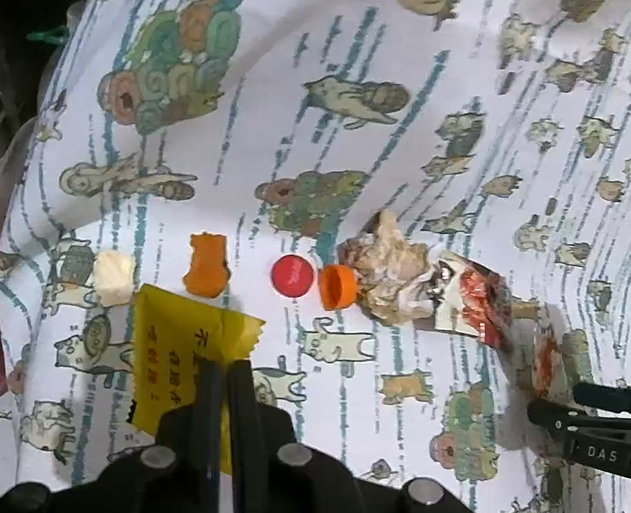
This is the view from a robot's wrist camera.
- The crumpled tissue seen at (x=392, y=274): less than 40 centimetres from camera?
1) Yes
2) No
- 1
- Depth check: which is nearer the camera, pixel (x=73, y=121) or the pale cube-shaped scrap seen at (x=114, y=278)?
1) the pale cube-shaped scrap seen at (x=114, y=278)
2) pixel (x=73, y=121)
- 2
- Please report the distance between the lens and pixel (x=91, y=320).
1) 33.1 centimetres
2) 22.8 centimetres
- 2
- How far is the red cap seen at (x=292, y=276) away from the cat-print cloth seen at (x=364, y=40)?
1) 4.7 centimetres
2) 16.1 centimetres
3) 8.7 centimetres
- 2
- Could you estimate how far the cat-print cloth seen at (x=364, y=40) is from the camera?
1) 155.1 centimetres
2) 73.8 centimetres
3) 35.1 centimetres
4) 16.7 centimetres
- 4
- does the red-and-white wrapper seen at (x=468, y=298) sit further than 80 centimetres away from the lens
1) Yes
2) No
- 2
